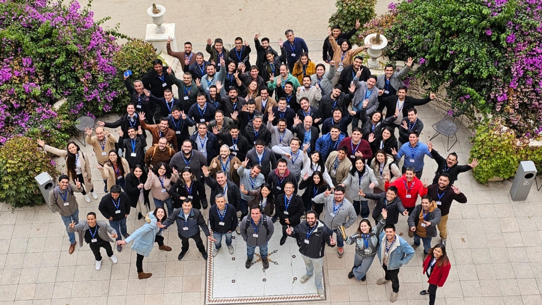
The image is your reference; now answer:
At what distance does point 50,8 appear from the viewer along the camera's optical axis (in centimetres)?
1352

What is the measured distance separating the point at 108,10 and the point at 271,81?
7.87m

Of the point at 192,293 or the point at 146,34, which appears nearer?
the point at 192,293

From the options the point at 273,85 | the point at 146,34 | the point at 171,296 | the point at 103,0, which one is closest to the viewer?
the point at 171,296

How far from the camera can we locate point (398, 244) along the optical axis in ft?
29.0

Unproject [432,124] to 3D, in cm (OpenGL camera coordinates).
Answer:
(372, 64, -1304)

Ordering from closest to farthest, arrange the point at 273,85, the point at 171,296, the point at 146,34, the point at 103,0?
the point at 171,296
the point at 273,85
the point at 146,34
the point at 103,0

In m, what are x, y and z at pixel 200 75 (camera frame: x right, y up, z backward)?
(-1.59, 1.74, -12.82)

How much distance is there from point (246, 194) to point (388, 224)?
2709 mm

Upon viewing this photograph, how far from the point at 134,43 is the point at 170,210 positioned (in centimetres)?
470

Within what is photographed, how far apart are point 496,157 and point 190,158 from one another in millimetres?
6036

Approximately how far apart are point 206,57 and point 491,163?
7.96m

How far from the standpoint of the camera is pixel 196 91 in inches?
481

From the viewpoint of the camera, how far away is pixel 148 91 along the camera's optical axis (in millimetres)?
12070

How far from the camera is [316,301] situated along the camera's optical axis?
977cm

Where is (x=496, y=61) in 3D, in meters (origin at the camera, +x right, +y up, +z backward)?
(4.80, 1.94, -12.05)

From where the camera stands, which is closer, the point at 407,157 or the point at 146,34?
the point at 407,157

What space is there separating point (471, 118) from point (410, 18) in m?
2.89

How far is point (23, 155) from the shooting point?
11.2 meters

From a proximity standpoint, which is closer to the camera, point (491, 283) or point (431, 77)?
point (491, 283)

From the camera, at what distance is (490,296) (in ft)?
32.2

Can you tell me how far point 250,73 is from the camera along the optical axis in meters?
12.4

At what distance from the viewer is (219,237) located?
10.2 meters
